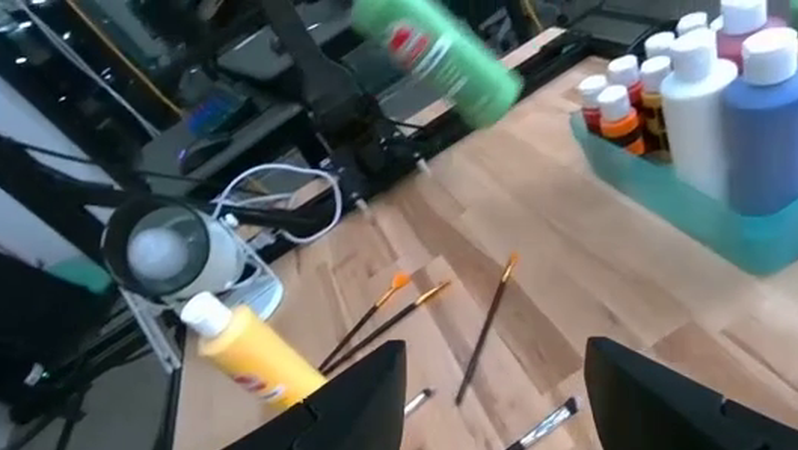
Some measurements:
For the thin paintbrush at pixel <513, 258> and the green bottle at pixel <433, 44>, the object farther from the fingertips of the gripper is the thin paintbrush.
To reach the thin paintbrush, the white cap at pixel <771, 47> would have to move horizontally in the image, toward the left.
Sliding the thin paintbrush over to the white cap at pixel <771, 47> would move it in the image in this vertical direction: up.
